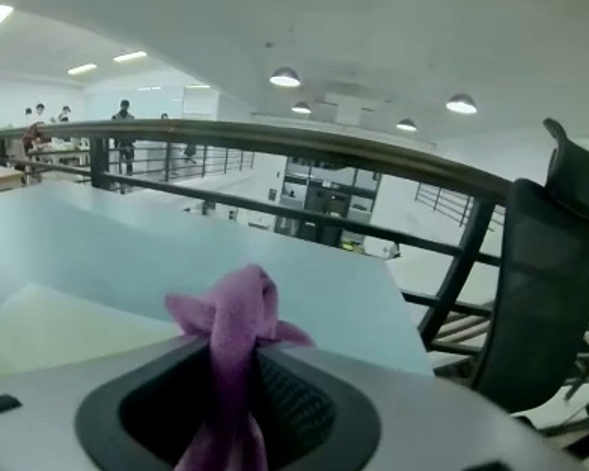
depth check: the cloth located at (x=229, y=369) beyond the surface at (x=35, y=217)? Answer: no
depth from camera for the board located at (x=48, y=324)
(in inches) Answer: 4.3 in
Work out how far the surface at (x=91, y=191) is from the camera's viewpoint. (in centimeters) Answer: 57.8 cm
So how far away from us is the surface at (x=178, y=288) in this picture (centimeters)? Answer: 28.7 cm
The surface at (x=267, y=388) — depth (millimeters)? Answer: 89 mm
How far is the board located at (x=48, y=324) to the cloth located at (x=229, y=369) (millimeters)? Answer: 167 mm
